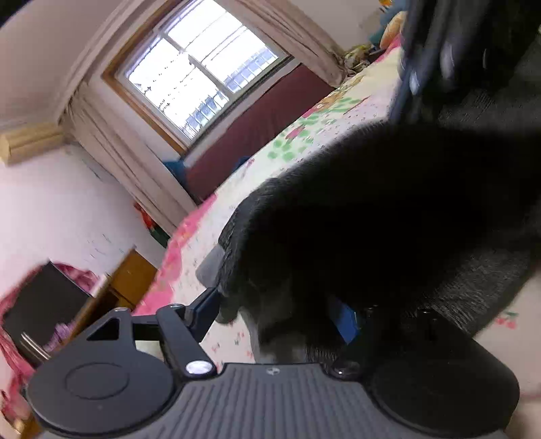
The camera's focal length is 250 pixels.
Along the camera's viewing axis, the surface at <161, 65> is 2.0 m out.
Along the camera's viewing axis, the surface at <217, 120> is 2.1 m out.
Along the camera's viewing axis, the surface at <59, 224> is 1.5 m out.
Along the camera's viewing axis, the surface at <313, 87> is 1.8 m out.
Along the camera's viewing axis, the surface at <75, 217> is 1.6 m out.
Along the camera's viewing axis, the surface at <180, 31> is 1.8 m out.
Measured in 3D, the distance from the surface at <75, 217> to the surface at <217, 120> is 1.6 m.
